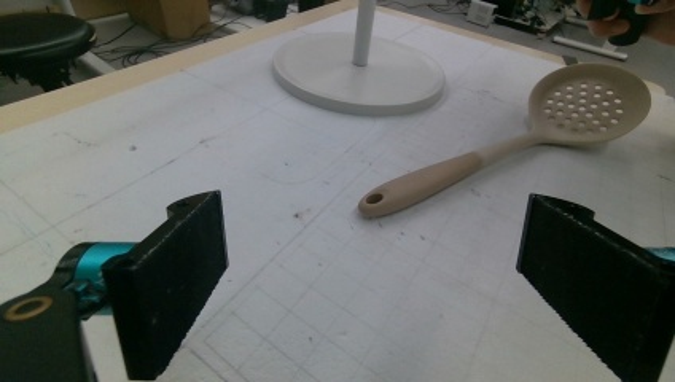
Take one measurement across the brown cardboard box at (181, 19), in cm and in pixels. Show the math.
Physical size ≈ 45.6 cm
Endpoints: (134, 19), (209, 19)
Size in the image = 209 - 134 = 75 px
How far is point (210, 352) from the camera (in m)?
0.173
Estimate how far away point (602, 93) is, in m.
0.356
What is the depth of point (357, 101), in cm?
35.3
